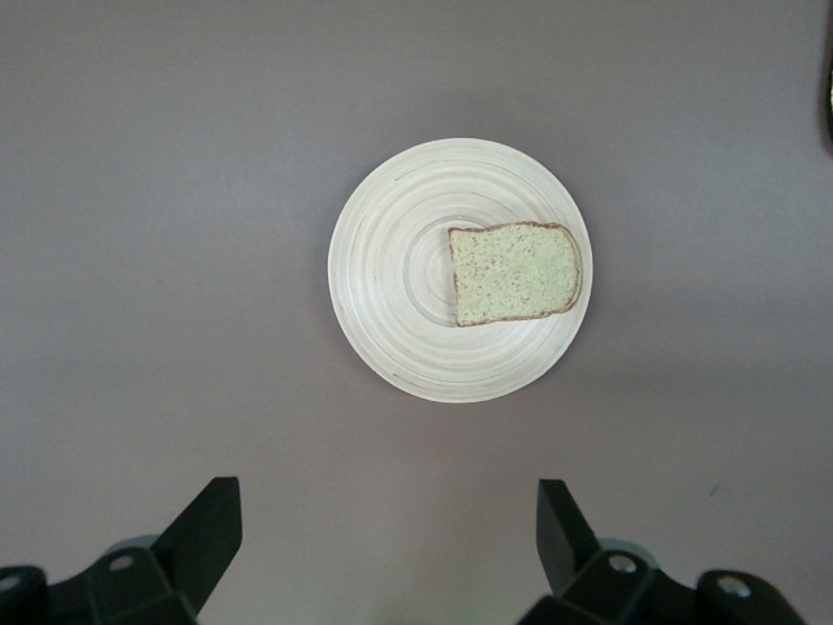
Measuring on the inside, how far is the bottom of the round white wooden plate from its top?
about 3 cm

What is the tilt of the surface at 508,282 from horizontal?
about 12°

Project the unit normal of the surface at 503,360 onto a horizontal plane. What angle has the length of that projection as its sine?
about 17°

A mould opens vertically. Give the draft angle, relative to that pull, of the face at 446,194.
about 73°

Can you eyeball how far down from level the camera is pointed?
about 81°

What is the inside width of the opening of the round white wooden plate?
about 29 cm

